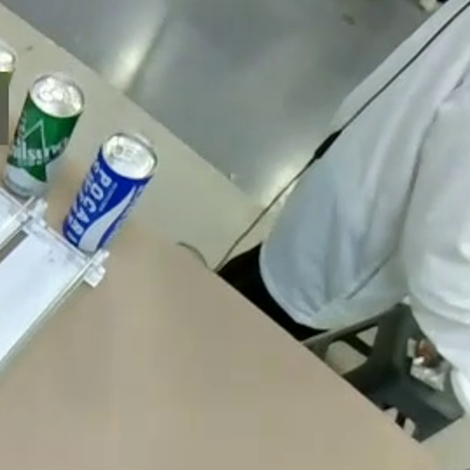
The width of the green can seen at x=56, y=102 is 4.8 cm.
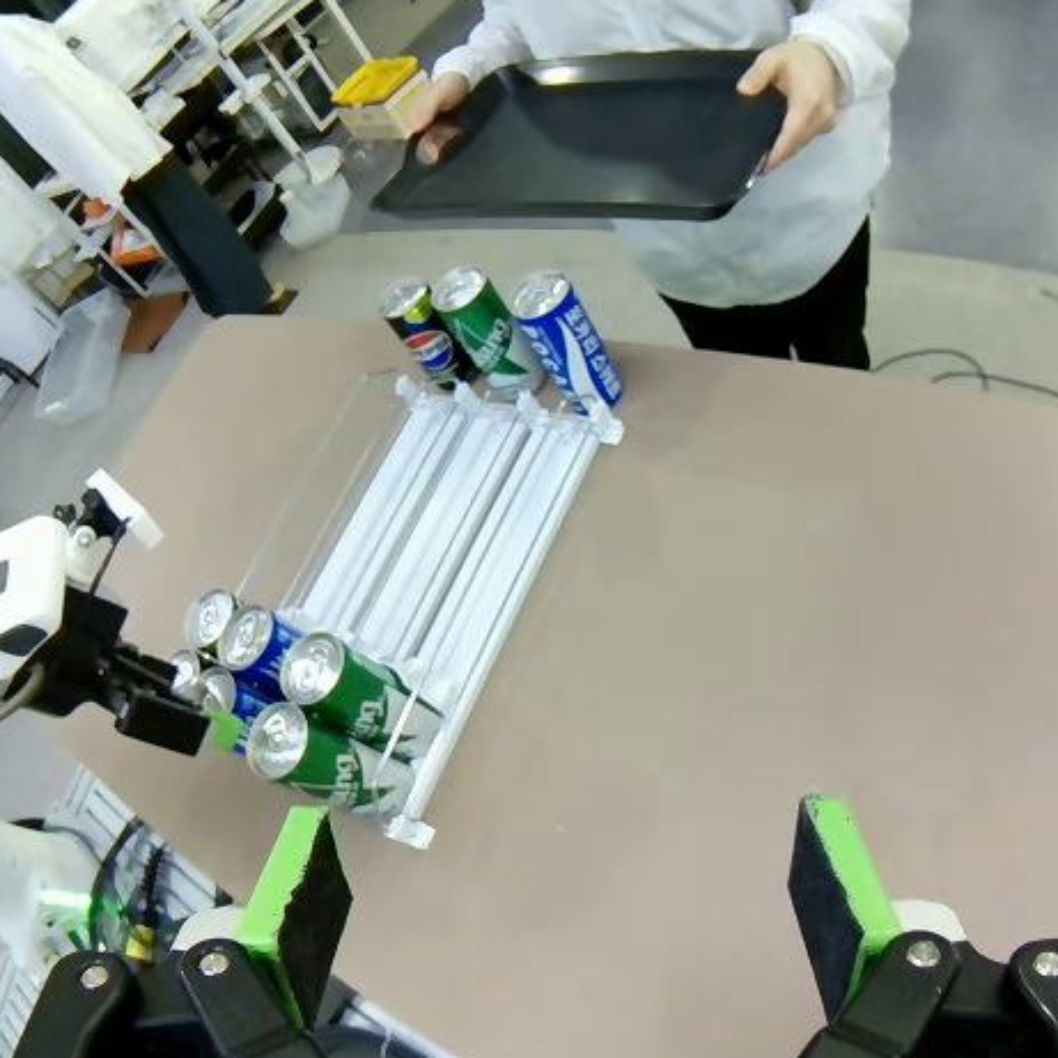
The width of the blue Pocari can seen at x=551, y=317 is 5.1 cm.
